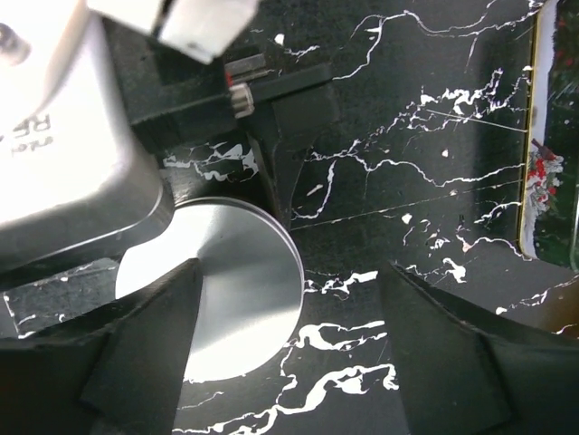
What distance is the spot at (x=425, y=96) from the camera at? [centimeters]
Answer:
Depth: 22.3 cm.
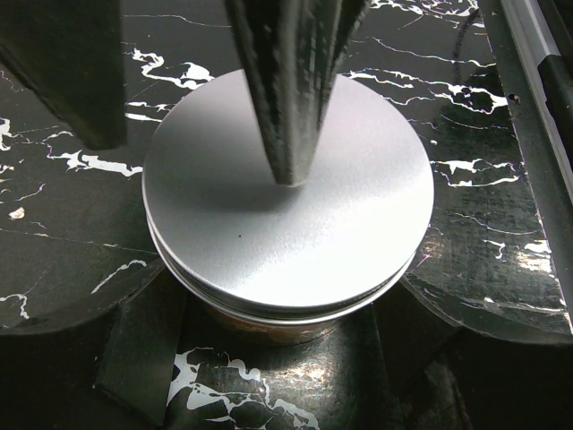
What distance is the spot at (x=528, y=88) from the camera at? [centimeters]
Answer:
Depth: 25.2 cm.
